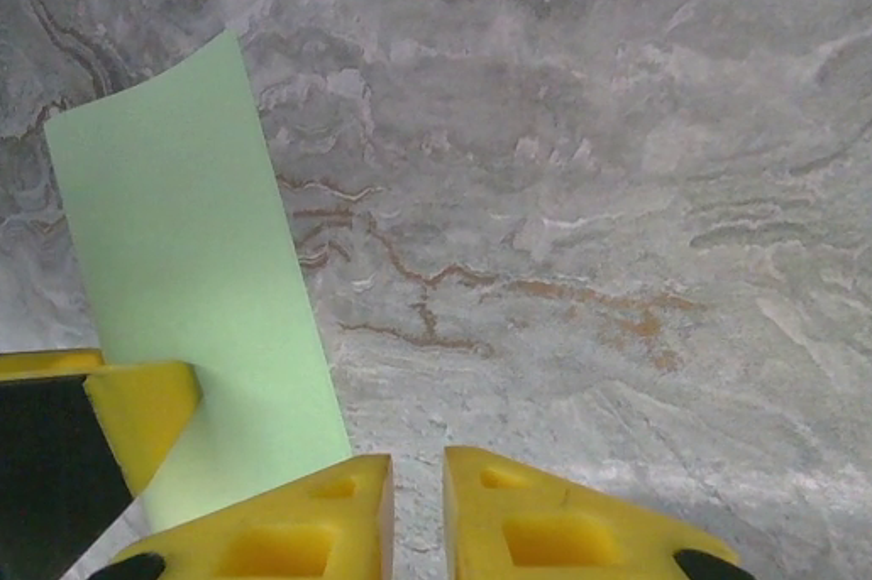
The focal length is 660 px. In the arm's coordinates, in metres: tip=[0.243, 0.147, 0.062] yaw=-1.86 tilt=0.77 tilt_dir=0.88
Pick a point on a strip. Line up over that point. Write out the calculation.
Strip: pixel (182, 232)
Spot straight below the gripper: (584, 378)
Offset right in the image ≈ -0.132 m
Offset up in the image ≈ 0.017 m
Image right, in the arm's axes = (cos(yaw), sin(yaw)) = (cos(-1.86), sin(-1.86)) = (-0.285, -0.958)
Image up, in the arm's axes = (-sin(yaw), cos(yaw)) = (0.958, -0.285)
Move = offset right * image right + offset up * image up = -0.132 * (-0.285, -0.958) + 0.017 * (0.958, -0.285) = (0.054, 0.122) m
Goal = tip + move = (0.243, 0.147) + (0.054, 0.122) = (0.297, 0.269) m
Length of the move = sqrt(0.054^2 + 0.122^2) = 0.133 m
Already lined up (within 0.02 m)? 0.133 >= 0.02, so no
